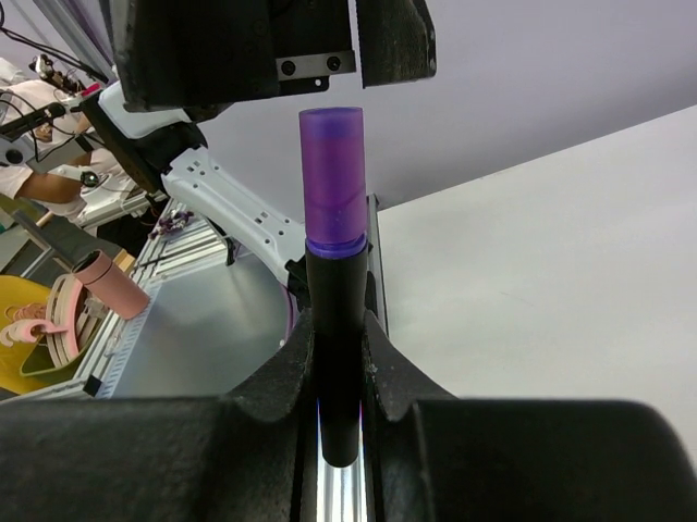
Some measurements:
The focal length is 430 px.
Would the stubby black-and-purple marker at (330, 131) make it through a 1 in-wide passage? Yep
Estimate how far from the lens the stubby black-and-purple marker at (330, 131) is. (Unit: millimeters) Somewhere near 90 mm.
